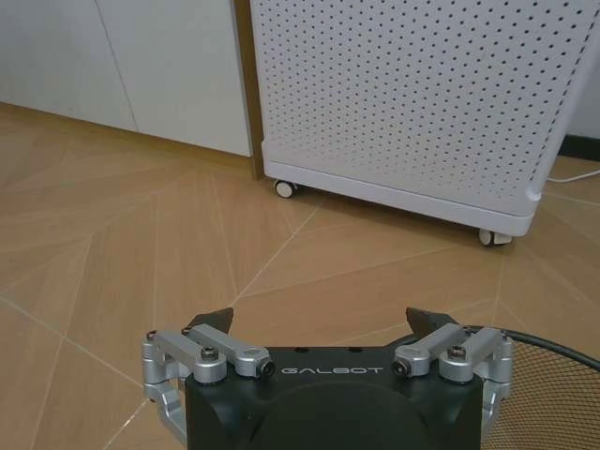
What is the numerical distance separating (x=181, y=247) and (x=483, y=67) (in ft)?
2.07

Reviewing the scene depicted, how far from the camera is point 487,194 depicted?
64.5cm

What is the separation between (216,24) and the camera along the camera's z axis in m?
0.75

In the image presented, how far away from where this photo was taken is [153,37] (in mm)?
840

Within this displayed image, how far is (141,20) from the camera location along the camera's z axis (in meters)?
0.83

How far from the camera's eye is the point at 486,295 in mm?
634

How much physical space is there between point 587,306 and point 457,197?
0.901 feet

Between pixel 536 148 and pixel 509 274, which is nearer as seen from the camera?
pixel 536 148

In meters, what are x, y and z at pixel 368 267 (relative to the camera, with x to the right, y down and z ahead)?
(0.132, 0.070, 0.703)

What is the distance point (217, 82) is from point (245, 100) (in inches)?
3.15

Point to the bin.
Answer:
(549, 374)

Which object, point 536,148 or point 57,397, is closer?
point 57,397

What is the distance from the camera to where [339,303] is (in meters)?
0.64

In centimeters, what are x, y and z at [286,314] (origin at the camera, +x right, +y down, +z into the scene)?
(-2.2, 14.1, 62.2)

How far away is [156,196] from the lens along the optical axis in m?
0.93

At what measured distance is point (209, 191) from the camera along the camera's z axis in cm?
94.0

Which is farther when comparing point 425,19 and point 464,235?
point 464,235

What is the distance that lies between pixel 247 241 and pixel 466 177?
43.8cm
